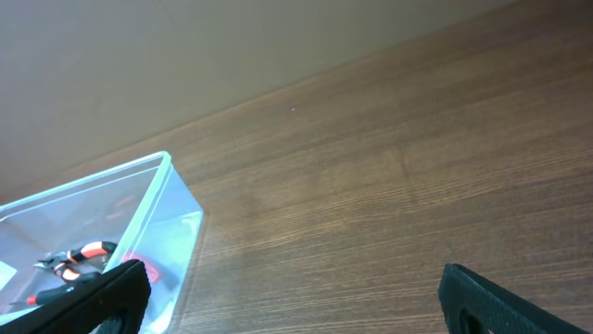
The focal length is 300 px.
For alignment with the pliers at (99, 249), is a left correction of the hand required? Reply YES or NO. YES.
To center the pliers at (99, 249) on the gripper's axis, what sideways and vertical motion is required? 26.6 cm left, then 20.0 cm down.
